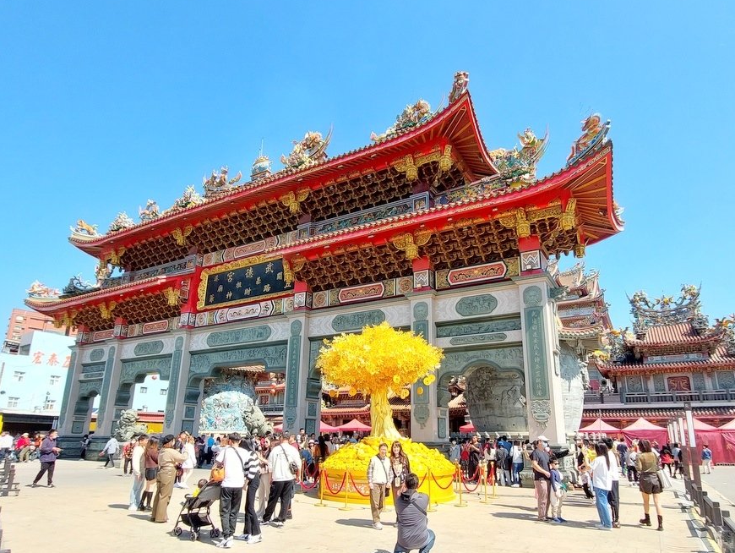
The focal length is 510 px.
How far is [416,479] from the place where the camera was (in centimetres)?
626

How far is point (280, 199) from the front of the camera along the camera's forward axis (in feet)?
62.6

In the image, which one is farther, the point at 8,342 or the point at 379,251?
the point at 8,342

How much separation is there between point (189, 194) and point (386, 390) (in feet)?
48.7

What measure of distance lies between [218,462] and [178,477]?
6700mm

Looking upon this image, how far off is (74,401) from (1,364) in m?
26.7

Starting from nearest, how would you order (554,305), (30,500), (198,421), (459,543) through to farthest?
1. (459,543)
2. (30,500)
3. (554,305)
4. (198,421)

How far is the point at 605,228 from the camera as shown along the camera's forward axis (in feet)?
50.8

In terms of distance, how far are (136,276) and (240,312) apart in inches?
314

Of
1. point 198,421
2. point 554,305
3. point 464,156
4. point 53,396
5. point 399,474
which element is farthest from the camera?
point 53,396

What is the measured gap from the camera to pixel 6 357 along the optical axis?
44.2m

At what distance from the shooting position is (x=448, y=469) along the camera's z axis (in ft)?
37.6

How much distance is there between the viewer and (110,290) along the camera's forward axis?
22.0 m

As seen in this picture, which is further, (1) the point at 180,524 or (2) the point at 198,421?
(2) the point at 198,421

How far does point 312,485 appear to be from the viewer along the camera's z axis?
13992 millimetres

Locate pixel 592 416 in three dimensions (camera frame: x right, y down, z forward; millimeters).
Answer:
(15325, 9501, 35765)

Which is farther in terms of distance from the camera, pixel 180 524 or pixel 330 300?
pixel 330 300

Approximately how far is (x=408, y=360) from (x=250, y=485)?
5.41 meters

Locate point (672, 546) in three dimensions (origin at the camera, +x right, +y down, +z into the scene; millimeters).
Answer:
(4242, 3748, 7401)

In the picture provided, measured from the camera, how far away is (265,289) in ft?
62.9

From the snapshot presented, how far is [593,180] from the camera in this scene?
13401mm

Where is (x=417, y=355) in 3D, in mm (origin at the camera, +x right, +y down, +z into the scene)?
(1153, 1816, 11924)

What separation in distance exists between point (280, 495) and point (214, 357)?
41.3 ft
